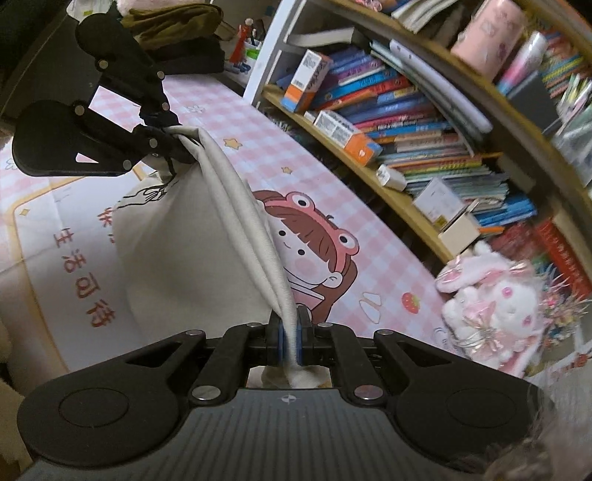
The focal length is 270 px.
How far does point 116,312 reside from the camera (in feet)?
0.72

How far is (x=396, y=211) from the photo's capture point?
48.8 cm

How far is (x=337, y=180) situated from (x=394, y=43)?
0.28m

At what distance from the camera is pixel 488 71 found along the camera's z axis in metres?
0.28

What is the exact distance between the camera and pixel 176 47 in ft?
1.74

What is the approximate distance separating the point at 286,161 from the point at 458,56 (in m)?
0.36

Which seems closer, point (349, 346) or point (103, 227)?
point (349, 346)

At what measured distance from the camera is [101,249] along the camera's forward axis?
0.816ft

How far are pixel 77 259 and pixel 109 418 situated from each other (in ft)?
0.86

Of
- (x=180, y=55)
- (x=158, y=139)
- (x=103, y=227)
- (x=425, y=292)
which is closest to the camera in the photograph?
(x=158, y=139)

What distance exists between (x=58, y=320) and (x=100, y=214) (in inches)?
5.42

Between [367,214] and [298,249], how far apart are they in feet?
0.62

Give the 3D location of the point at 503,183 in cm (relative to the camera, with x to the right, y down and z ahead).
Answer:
(40.8, -11.7, 39.0)

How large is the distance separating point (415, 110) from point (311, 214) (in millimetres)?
301

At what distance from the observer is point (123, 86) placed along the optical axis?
0.14 meters

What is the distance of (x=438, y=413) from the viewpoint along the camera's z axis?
0.04 meters

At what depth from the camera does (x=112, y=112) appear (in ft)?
1.31

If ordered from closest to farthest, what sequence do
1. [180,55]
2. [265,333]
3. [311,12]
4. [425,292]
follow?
1. [265,333]
2. [425,292]
3. [311,12]
4. [180,55]

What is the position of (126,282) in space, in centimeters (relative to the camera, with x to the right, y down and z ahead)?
(-15.4, 3.6, 23.5)

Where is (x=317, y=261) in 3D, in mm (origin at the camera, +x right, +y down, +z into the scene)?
(41, 21, 363)

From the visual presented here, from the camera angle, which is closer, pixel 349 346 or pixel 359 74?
pixel 349 346

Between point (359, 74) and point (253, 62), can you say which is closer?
point (359, 74)

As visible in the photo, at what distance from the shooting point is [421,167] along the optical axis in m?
0.49
